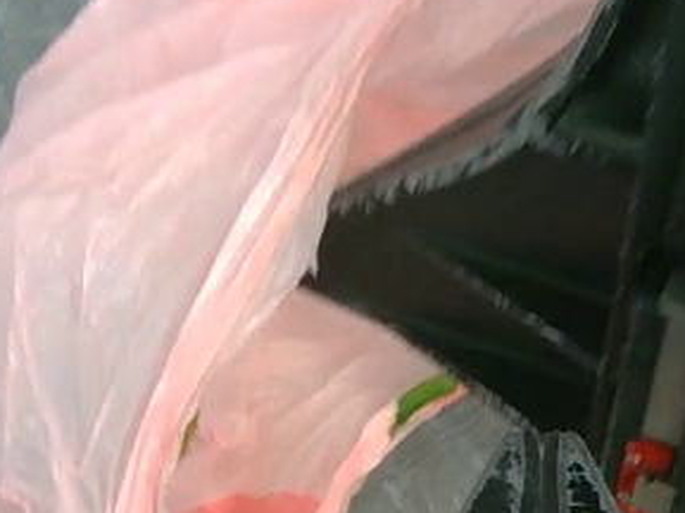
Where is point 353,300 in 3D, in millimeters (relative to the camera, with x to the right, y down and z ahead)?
(3, 9, 210)

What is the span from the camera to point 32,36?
0.452 meters

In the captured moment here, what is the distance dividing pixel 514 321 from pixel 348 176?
0.154ft

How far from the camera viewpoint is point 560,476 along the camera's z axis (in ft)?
0.390

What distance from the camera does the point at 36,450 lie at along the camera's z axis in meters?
0.233

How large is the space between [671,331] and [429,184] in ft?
0.178

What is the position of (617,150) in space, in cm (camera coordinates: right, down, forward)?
(4.0, -1.6, 14.8)

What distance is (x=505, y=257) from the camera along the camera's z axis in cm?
18.0

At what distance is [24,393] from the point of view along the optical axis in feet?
0.781

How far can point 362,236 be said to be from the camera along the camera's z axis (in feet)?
0.650

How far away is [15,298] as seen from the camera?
0.799 feet

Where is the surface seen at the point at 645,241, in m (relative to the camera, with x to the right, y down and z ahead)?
(0.043, -0.002, 0.143)

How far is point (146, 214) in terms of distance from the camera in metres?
0.233

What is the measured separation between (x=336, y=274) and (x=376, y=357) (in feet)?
0.266

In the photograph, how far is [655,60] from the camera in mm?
141
